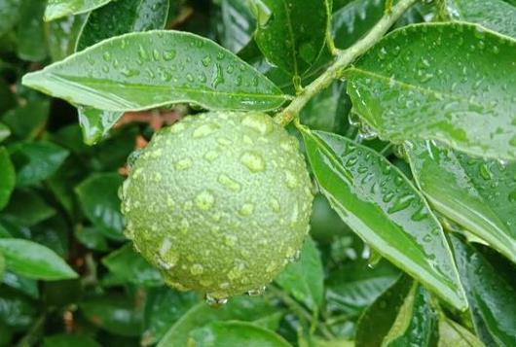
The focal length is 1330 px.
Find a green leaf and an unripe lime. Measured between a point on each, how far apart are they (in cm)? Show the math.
Green leaf: at (157, 75), depth: about 37.0 cm
Unripe lime: at (218, 201), depth: about 34.5 cm
Offset across the image: about 3.9 cm
Depth offset = 37.0 - 34.5 = 2.5 cm
Straight-line distance = sqrt(offset across the image^2 + depth offset^2) = sqrt(3.9^2 + 2.5^2) = 4.6 cm
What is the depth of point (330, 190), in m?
0.363
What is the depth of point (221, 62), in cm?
38.6
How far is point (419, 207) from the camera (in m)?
0.360
